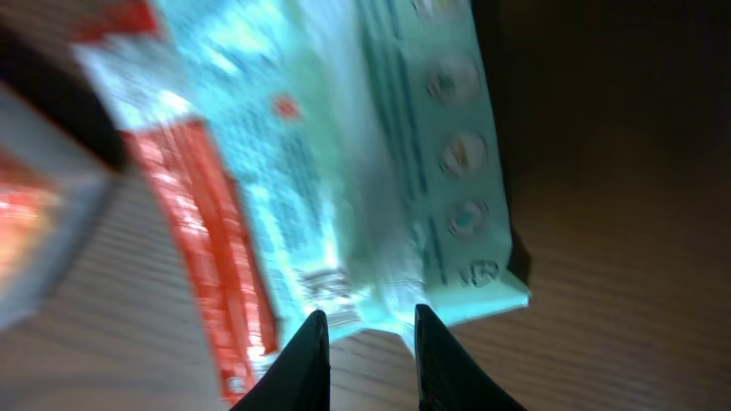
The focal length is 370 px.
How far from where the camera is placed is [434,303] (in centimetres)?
11.0

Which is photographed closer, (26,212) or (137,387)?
(26,212)

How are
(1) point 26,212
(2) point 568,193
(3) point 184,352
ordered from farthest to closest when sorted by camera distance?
1. (3) point 184,352
2. (2) point 568,193
3. (1) point 26,212

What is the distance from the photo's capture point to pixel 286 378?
6.1cm

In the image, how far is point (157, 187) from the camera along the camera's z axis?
113 millimetres

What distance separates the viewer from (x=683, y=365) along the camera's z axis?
13.8cm

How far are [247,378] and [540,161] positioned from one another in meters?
0.125

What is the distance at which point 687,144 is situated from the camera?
0.112 meters

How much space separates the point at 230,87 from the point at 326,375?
0.070 meters

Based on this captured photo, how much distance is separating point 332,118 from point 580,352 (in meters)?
0.128

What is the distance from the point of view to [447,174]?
94mm

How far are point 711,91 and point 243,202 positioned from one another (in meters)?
0.140

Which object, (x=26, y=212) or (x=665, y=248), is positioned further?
(x=665, y=248)

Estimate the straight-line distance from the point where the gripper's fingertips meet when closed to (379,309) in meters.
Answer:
0.017

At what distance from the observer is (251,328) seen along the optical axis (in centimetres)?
12.6

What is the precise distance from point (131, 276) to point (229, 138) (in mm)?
79

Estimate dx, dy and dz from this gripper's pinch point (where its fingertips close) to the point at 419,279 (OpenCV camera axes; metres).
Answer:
(0.016, -0.014, 0.010)

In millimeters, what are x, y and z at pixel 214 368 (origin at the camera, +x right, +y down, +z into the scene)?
(-60, 67, 149)

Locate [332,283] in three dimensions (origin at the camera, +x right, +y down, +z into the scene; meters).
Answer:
(-0.009, 0.023, 0.109)

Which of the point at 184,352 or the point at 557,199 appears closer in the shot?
the point at 557,199

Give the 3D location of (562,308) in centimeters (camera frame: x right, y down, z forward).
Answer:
(7.2, 3.8, 13.3)

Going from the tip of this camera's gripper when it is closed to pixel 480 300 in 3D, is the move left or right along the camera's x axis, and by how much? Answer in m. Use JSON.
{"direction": "right", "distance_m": 0.037}

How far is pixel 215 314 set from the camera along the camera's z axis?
0.127 m

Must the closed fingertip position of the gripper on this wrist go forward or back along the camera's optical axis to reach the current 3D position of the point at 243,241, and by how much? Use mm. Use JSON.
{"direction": "forward", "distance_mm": 20}

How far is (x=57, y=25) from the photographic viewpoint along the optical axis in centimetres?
10.9

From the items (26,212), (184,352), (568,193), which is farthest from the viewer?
(184,352)

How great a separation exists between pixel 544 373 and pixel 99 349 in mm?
177
